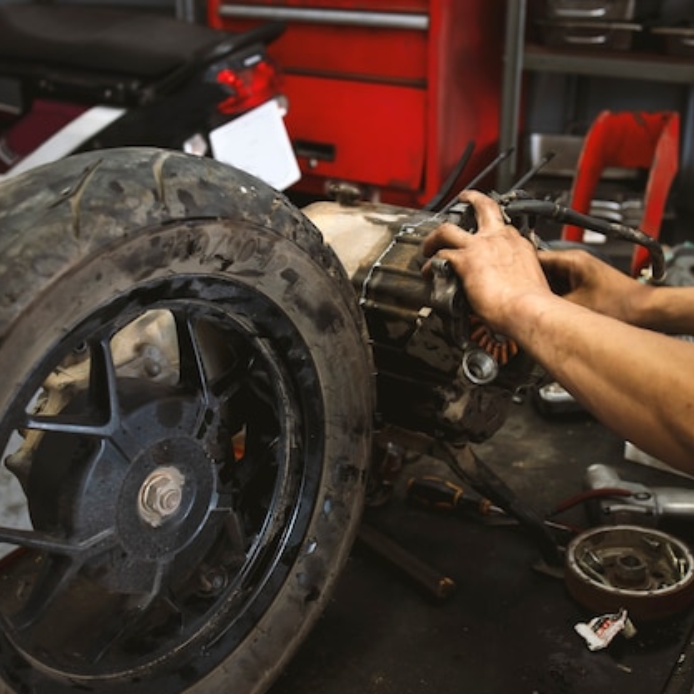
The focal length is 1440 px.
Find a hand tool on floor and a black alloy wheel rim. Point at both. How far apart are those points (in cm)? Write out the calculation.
Hand tool on floor: pixel (691, 506), depth ≈ 147.4 cm
Black alloy wheel rim: pixel (203, 515), depth ≈ 120.1 cm
Difference in the image plane ≈ 47.3 cm
Depth difference = 147.4 - 120.1 = 27.3 cm
Total distance = √(difference in the image plane² + depth difference²) = √(47.3² + 27.3²) = 54.6 cm
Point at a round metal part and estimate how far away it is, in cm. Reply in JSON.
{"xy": [631, 571], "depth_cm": 135.4}
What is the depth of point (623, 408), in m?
1.096
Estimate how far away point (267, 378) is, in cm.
123.1
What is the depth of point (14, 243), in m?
1.030
